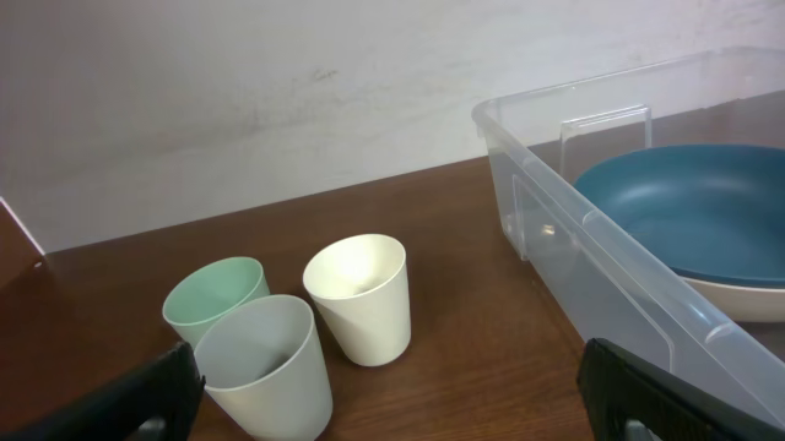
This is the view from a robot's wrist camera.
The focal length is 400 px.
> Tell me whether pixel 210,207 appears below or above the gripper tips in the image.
above
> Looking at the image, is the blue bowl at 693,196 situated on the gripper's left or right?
right
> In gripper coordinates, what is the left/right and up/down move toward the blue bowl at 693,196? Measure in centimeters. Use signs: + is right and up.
28.7, -7.3
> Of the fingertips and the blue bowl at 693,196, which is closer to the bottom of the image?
the fingertips
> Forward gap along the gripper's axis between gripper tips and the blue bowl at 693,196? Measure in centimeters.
28.0
